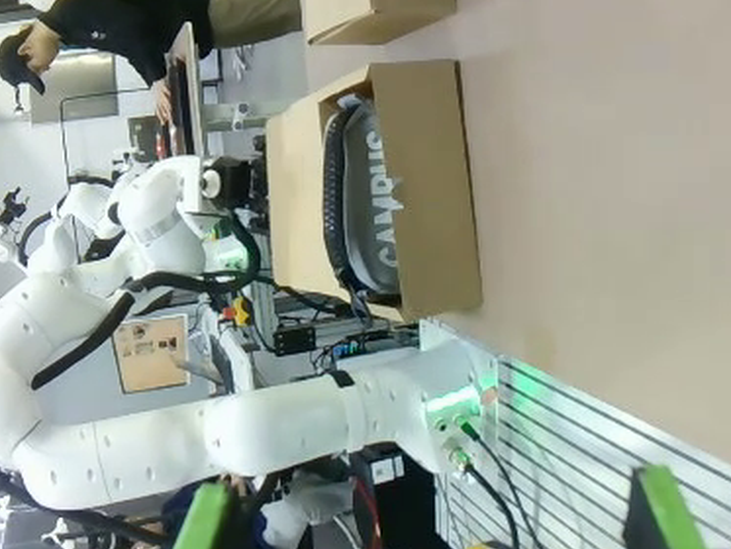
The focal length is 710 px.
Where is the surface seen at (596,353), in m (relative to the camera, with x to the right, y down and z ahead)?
(0.178, 0.061, 0.522)

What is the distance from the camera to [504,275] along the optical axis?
63.1cm

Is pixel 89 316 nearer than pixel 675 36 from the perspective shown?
No

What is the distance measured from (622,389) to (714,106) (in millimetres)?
224

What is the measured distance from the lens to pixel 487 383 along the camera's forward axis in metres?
0.946

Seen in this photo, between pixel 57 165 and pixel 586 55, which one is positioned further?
pixel 57 165

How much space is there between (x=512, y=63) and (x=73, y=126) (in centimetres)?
578.6

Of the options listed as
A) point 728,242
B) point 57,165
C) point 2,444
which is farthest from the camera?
point 57,165

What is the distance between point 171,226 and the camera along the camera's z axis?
107.1cm

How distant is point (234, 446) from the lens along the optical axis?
869mm

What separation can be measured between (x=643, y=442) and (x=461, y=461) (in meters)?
0.339

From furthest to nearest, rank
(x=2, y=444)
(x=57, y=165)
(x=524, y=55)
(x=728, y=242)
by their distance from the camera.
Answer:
1. (x=57, y=165)
2. (x=2, y=444)
3. (x=524, y=55)
4. (x=728, y=242)

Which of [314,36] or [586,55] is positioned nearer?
[586,55]

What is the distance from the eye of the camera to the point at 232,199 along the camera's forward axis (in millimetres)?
1009

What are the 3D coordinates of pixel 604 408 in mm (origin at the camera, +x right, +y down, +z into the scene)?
(261, 146, 730)

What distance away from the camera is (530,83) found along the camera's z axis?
55.0 cm

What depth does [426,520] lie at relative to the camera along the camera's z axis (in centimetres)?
240.6

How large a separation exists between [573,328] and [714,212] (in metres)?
0.181

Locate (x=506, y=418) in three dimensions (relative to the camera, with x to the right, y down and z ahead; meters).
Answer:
(0.191, 0.195, 0.931)

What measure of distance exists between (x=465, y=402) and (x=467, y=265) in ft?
1.092

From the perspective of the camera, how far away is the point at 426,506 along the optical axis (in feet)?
7.876

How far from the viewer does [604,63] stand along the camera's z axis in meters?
0.462

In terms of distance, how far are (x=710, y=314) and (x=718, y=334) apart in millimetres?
13
